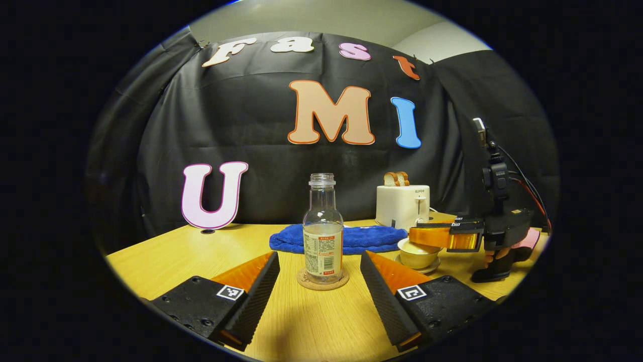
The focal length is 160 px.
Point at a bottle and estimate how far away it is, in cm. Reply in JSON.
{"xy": [322, 222], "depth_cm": 19.2}
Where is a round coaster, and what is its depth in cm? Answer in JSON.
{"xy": [302, 279], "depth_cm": 20.7}
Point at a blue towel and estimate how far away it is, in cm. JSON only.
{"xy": [376, 239], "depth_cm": 32.2}
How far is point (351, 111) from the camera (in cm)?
57.1
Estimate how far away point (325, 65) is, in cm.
54.3
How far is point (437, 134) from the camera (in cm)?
61.1
